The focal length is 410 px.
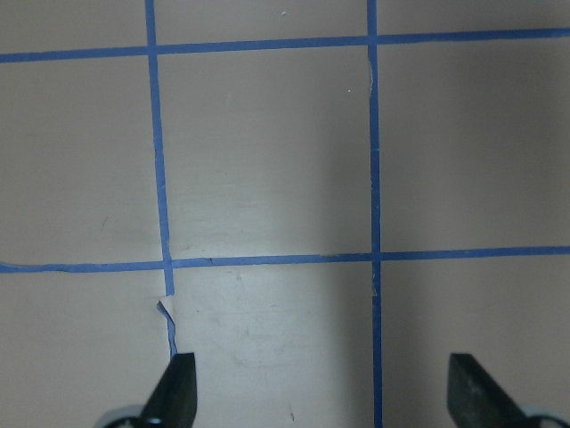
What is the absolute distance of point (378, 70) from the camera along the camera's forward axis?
456 millimetres

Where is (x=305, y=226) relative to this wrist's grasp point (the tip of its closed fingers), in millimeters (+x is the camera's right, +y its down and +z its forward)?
(8, -46, 316)

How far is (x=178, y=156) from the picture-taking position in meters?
0.47

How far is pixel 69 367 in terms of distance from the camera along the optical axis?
0.50 metres

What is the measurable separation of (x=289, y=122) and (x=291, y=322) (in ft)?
0.76

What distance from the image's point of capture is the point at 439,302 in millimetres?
482

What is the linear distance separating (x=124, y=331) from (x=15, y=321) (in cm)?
13.3

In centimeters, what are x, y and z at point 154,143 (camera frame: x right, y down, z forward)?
(-15.1, -8.2, 47.0)

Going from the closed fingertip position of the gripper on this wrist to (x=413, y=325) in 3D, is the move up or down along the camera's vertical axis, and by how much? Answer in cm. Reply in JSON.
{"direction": "down", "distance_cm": 7.1}

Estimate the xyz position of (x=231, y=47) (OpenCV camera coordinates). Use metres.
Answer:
(-0.062, -0.186, 0.456)

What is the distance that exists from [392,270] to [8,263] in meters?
0.45

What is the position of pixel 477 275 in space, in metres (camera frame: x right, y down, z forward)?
(0.220, 0.070, 0.477)

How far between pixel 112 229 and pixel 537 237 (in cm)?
49.0

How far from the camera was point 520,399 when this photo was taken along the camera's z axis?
0.49m

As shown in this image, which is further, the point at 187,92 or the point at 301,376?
the point at 301,376

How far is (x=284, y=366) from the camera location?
0.49m

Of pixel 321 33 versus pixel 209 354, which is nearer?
pixel 321 33

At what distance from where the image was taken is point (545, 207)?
467 millimetres

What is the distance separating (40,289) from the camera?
49.1 centimetres

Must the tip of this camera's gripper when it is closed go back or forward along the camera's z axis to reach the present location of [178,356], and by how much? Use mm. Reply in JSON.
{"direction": "back", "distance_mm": 19}

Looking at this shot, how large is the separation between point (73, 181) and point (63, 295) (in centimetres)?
13.7

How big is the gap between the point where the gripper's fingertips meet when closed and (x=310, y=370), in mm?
358

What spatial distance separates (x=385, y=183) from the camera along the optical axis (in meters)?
0.47

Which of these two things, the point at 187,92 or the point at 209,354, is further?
the point at 209,354

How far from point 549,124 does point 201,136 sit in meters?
0.39
